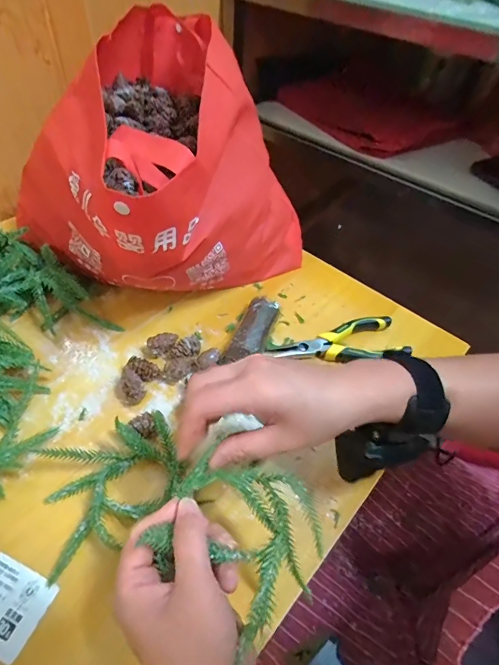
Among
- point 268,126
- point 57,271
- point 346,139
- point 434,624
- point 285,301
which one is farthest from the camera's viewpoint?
point 268,126

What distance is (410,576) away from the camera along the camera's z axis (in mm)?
375

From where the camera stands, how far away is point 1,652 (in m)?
0.266

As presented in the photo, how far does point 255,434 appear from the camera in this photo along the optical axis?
0.259 m

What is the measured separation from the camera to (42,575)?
297 mm

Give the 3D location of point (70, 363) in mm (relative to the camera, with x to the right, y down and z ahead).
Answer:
(-189, 33, 421)

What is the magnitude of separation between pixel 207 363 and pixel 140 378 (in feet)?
0.225

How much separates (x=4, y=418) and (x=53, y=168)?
0.797 ft

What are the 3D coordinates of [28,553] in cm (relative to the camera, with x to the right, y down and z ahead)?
(-17.0, 17.1, 30.6)

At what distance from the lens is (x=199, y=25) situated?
1.628ft

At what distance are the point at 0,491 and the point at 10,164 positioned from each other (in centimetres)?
45.9

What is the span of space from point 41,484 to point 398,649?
32.7cm

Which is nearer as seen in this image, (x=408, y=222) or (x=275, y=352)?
(x=275, y=352)

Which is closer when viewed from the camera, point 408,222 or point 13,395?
point 13,395

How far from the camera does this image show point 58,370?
0.415 metres

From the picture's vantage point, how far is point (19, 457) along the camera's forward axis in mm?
334

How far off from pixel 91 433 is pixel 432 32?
0.633 m

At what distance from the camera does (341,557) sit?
15.60 inches

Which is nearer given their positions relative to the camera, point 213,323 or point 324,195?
point 213,323

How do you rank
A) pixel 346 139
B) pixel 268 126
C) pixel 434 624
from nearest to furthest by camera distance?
pixel 434 624, pixel 346 139, pixel 268 126

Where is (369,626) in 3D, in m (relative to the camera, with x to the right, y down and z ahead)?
(0.100, 0.245, 0.330)

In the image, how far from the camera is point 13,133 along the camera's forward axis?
54.6cm

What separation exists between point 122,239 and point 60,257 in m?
0.195
